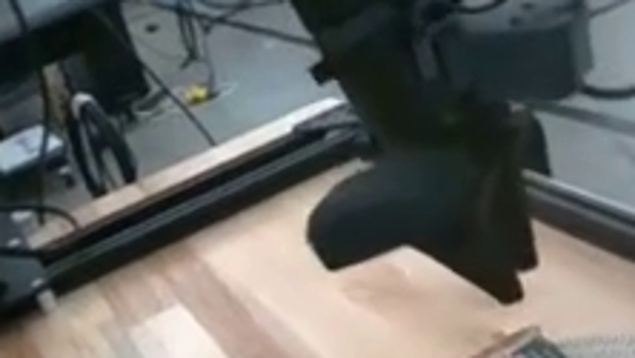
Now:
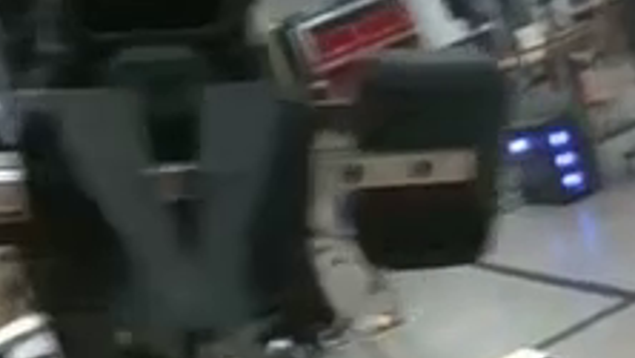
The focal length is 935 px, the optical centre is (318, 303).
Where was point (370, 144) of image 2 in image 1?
moved
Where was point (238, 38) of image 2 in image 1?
moved
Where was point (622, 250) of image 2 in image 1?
hidden
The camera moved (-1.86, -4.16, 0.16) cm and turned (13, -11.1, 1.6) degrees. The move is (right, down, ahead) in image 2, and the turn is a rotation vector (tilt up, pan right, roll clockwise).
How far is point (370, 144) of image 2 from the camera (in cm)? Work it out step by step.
Match in image 1: it moved, so can't triangulate
Depth by eye ≈ 25.9 cm
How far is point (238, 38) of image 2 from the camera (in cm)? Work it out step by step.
Match in image 1: it moved, so can't triangulate
Depth by eye ≈ 26.3 cm
